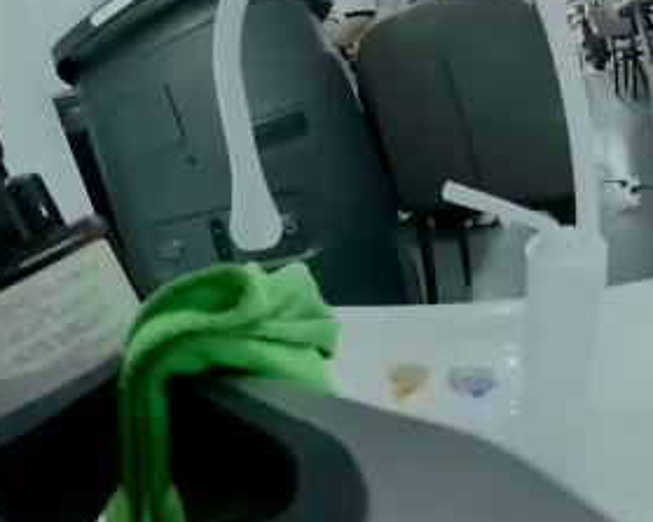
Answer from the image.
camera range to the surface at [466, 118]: 66.1 cm
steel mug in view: No
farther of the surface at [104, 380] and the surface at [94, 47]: The surface at [94, 47]
